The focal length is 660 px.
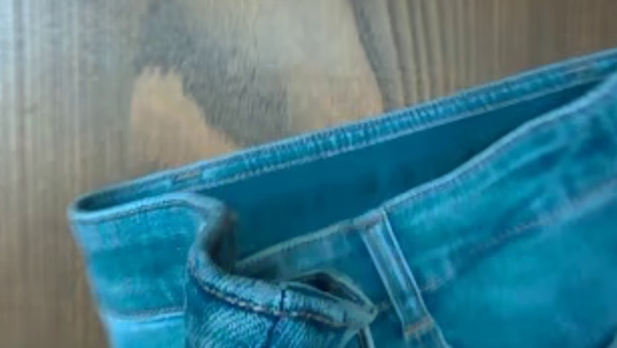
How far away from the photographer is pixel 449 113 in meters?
0.25

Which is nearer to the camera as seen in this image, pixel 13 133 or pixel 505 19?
pixel 13 133

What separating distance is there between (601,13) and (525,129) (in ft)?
0.19

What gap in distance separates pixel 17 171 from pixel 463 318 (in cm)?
17.9

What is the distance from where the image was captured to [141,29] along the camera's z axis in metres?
0.24

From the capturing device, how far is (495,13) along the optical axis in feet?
0.85

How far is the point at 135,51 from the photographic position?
9.51 inches

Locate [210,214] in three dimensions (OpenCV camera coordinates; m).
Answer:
(-0.036, 0.015, 0.237)

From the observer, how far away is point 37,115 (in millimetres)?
239

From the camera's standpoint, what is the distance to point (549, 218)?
10.18 inches

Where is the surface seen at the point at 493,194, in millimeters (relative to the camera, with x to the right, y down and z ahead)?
(70, 8, 253)

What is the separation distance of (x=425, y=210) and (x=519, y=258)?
0.04 metres

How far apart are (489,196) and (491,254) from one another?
0.074 feet

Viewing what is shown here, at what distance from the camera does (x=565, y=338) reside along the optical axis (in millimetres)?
263

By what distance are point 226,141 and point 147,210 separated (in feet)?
0.13

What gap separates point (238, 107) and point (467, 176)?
0.297 ft

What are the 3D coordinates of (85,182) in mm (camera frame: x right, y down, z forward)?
(-85, 3, 243)

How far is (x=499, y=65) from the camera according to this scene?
260 millimetres

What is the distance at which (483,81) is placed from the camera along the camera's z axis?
260 millimetres
